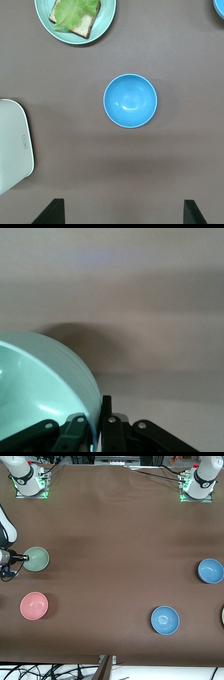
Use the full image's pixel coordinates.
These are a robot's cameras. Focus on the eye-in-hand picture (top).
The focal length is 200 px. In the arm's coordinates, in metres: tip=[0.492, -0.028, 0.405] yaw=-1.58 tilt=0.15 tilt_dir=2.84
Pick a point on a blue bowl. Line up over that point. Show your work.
Blue bowl: at (130, 101)
Going straight down, the gripper lands at: (140, 117)
Error right in the image ≈ -0.027 m
Error up in the image ≈ 0.042 m
Image right, in the arm's axes = (cos(yaw), sin(yaw)) = (cos(-1.58), sin(-1.58)) = (-0.009, -1.000)
Image up, in the arm's axes = (-sin(yaw), cos(yaw)) = (1.000, -0.009)
Move = error right × image right + error up × image up = -0.027 × (-0.009, -1.000) + 0.042 × (1.000, -0.009) = (0.042, 0.027) m
Target = tip + move = (0.492, -0.028) + (0.042, 0.027) = (0.534, -0.001) m
Length of the move = √(0.042² + 0.027²) = 0.050 m
Lined up already (within 0.02 m)? 0.050 ≥ 0.02, so no
